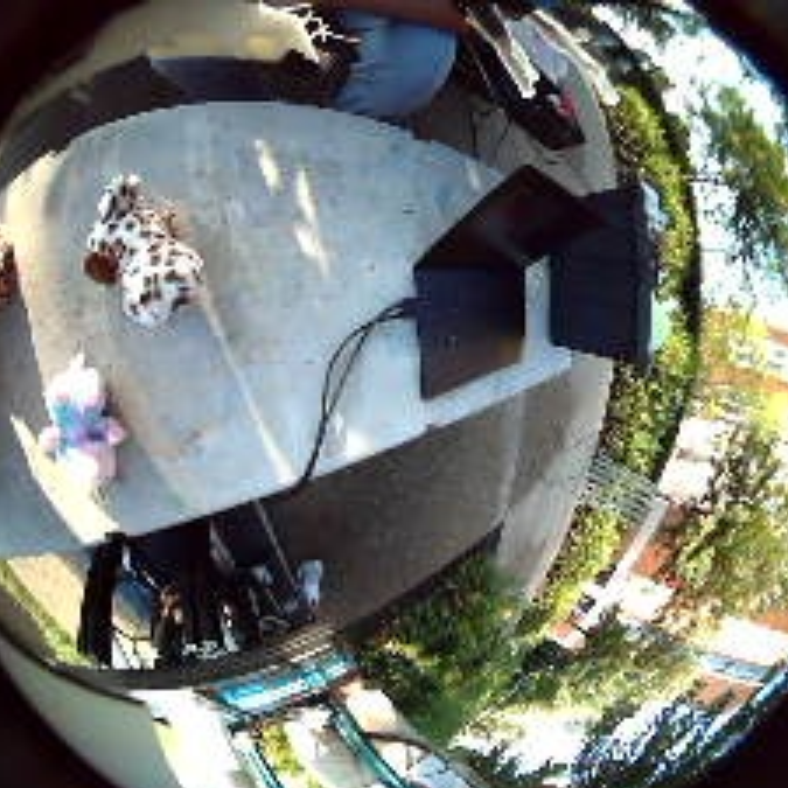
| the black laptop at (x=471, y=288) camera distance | 495mm |
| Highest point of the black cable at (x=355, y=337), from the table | 16mm |
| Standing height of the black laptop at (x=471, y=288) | 211mm |
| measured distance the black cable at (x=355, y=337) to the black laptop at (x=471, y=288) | 260mm |
